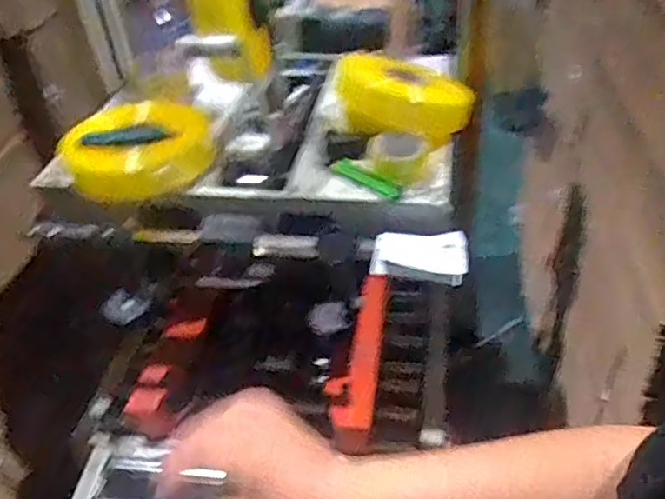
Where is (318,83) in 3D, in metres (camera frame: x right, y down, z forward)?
(-0.029, -0.352, 1.314)

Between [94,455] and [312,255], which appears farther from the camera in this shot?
[94,455]

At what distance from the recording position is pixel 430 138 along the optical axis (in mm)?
1052

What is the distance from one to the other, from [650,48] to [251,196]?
0.67 meters

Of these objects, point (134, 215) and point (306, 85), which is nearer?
point (134, 215)

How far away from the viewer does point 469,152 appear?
1.46 metres

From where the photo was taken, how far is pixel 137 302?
1034 mm

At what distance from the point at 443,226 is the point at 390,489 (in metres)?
0.56

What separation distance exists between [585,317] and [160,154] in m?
0.75

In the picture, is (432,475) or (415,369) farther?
(415,369)

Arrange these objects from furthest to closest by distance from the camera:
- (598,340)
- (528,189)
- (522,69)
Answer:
(528,189), (522,69), (598,340)

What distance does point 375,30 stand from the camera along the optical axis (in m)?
1.35

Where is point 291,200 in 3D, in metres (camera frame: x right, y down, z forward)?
(-0.063, -0.076, 0.970)

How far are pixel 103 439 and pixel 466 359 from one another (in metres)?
0.90

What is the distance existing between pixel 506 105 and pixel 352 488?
961 millimetres

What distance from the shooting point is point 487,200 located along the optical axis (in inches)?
66.32

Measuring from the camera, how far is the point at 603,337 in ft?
3.23

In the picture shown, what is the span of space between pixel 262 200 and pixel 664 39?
66.1 centimetres

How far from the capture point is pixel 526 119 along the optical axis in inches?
48.90

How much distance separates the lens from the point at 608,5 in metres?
0.88

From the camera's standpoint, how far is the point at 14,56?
127.8 cm

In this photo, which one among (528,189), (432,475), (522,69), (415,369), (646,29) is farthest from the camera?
(528,189)

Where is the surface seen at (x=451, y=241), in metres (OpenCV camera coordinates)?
(0.180, -0.013, 0.929)
